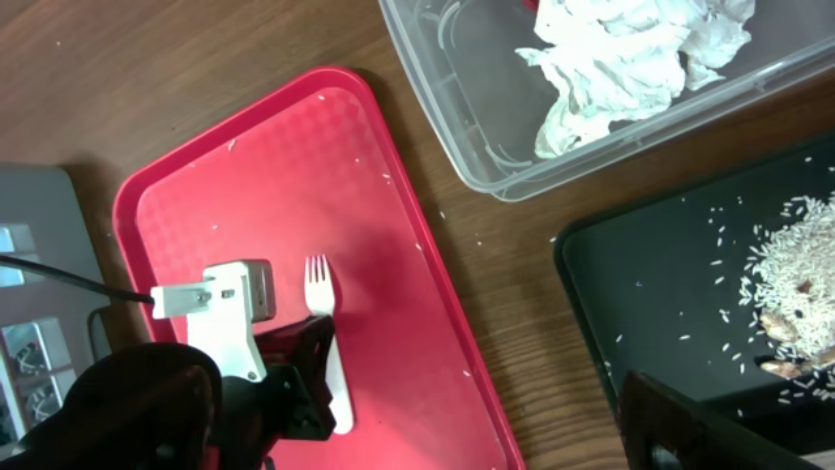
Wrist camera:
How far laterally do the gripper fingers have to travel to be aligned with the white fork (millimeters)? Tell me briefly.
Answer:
Probably 83 millimeters to the left.
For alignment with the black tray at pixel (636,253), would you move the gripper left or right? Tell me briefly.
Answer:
Right!
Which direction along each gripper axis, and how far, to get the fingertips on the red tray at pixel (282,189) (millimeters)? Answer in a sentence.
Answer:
In the end effector's own frame, reaching the red tray at pixel (282,189) takes a move of 123 millimeters to the left, 54 millimeters down and 299 millimeters forward.
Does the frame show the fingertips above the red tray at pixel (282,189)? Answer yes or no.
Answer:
No.
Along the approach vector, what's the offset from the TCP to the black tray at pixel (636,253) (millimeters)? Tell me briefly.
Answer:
About 214 millimeters along the axis.
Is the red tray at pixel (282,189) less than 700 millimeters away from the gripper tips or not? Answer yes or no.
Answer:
Yes.
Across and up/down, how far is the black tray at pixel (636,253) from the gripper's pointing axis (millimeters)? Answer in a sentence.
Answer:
You'd move 167 millimeters to the right and 75 millimeters down.
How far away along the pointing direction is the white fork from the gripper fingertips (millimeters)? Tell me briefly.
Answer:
239 millimeters forward.
